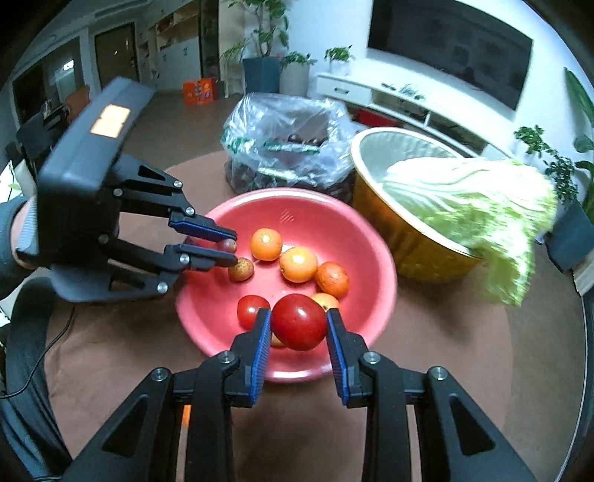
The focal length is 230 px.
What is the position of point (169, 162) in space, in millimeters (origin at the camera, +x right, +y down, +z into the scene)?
(-866, -646, 1273)

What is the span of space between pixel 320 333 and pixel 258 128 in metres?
0.31

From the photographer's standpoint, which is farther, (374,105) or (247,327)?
(374,105)

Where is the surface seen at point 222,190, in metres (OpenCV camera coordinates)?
(-0.121, -0.108, 0.340)

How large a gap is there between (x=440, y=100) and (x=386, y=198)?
2.00m

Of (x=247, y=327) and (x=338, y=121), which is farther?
(x=338, y=121)

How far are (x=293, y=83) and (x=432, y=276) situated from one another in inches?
87.06

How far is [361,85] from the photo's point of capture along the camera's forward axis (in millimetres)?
1398

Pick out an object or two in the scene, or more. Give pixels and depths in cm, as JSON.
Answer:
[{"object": "red tomato", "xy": [299, 322], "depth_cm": 10.6}]

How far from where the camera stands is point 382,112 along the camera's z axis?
1496 mm

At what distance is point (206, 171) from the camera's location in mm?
374

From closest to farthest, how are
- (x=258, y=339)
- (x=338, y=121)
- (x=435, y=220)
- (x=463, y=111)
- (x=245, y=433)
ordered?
(x=258, y=339), (x=245, y=433), (x=435, y=220), (x=338, y=121), (x=463, y=111)

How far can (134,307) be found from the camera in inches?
8.35

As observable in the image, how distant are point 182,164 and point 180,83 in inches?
145.13

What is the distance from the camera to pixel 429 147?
307 millimetres

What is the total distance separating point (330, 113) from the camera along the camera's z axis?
0.34m

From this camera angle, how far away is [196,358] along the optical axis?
0.624 feet

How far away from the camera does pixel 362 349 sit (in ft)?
0.28
